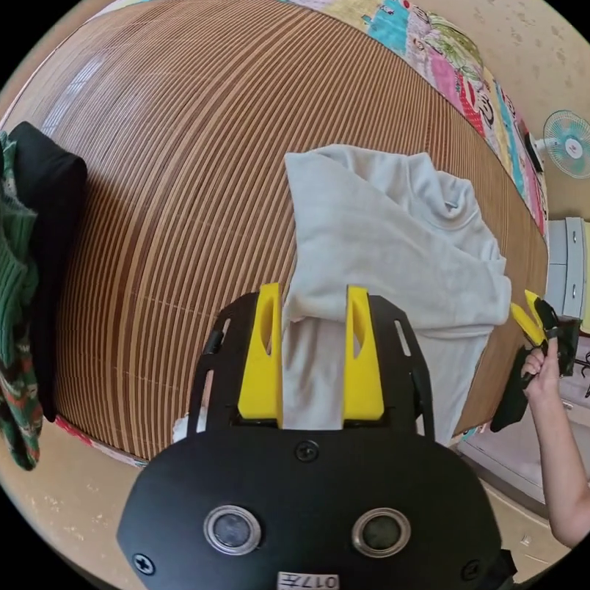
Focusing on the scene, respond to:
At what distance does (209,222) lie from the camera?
0.202 meters

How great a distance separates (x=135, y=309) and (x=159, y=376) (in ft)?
0.269

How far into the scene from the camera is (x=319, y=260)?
0.739 ft

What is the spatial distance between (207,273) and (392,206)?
245 millimetres

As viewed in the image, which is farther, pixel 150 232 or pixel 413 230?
pixel 413 230

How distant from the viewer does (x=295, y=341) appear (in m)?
0.240

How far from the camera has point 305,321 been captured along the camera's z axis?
241mm

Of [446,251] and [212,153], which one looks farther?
[446,251]

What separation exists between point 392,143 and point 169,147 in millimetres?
311

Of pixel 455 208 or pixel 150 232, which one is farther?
pixel 455 208

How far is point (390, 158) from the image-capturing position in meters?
0.237

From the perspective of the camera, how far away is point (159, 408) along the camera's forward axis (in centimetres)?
21.3

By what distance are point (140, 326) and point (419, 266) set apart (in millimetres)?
371

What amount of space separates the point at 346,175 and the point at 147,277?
10.03 inches

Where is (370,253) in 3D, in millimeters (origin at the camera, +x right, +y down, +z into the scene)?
(92, -51, 240)

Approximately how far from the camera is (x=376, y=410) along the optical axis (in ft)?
0.199

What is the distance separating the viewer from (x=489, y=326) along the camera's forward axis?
1.085ft

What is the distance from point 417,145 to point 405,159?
0.261 ft

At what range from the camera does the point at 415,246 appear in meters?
0.265

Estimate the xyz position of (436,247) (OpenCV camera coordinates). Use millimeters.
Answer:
(226, -76, 277)

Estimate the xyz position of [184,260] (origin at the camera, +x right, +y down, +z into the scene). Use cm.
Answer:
(-11.6, -3.5, 20.0)
